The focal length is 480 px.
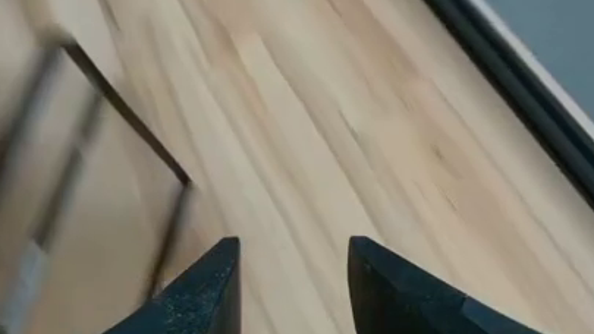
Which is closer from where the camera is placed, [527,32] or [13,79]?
[13,79]

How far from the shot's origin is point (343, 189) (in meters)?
0.347

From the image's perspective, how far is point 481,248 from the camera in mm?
325

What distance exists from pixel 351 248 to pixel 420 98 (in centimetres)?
28.6

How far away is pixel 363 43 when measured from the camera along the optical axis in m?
0.397

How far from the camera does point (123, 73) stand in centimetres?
40.3

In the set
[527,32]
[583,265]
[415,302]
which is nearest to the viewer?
[415,302]

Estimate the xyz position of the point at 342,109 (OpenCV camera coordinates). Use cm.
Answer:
(3.4, -4.4, 37.4)

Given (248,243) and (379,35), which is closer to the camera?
(248,243)

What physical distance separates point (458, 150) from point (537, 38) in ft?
4.270

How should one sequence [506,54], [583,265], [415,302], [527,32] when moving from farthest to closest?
[527,32] → [506,54] → [583,265] → [415,302]

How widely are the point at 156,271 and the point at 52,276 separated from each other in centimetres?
8.0

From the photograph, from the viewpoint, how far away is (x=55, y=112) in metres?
0.217

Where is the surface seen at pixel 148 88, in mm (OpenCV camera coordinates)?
(-125, -66, 394)

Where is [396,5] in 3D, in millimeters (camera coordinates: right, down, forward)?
(83, -136, 409)

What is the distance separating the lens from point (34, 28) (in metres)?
0.431

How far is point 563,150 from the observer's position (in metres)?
0.341

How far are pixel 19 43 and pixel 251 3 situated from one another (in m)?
0.221

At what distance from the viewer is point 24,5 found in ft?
1.458

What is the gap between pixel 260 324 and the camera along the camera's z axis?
1.027 feet

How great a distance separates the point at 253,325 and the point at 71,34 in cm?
31.1

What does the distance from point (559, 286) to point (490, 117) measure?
0.408 ft

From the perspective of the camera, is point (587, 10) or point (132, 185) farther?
point (587, 10)
